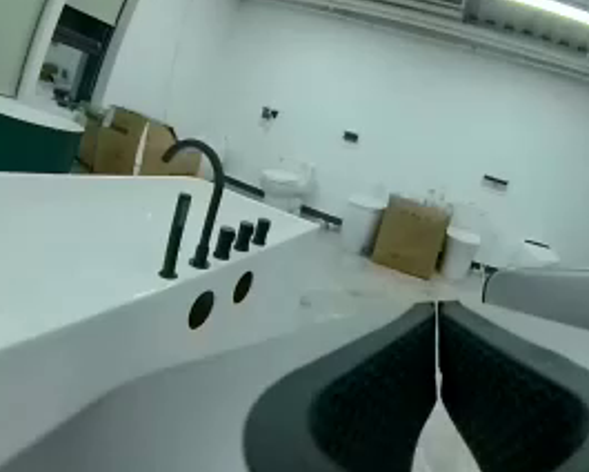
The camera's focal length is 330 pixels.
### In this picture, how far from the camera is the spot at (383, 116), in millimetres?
Approximately 3622 millimetres.

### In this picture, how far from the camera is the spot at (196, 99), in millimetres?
Approximately 4503 millimetres.

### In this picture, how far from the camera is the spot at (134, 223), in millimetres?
Approximately 1119 millimetres.

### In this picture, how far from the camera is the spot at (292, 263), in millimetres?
Approximately 1453 millimetres.

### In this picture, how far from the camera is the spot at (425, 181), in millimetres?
Approximately 3535 millimetres.

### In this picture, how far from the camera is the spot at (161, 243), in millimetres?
Approximately 1023 millimetres.

